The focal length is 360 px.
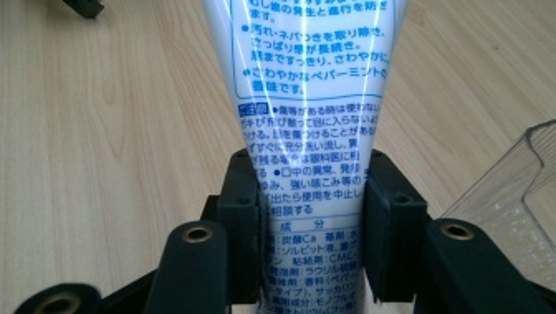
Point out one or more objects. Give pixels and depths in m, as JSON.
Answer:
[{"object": "tube", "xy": [311, 50], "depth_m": 0.079}]

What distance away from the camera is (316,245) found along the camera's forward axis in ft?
0.271

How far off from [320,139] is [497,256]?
0.129ft

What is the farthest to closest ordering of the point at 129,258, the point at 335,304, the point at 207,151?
the point at 207,151 → the point at 129,258 → the point at 335,304

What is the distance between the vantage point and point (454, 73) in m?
0.312

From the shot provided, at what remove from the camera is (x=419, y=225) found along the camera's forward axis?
0.072 meters

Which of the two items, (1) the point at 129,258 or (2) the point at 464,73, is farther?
(2) the point at 464,73

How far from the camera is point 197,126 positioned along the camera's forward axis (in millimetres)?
257

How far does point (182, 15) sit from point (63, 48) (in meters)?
0.101

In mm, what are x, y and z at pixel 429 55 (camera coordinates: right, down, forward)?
(136, -92, 321)

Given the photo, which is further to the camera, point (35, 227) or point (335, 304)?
point (35, 227)

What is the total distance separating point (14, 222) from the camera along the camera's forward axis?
0.211m

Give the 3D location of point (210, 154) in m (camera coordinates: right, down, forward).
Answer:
(-0.046, -0.002, 0.247)

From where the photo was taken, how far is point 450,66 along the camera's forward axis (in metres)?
0.316

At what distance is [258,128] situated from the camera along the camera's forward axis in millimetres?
80

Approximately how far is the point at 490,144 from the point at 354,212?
9.55 inches

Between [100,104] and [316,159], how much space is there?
0.753ft

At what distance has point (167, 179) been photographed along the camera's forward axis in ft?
0.769
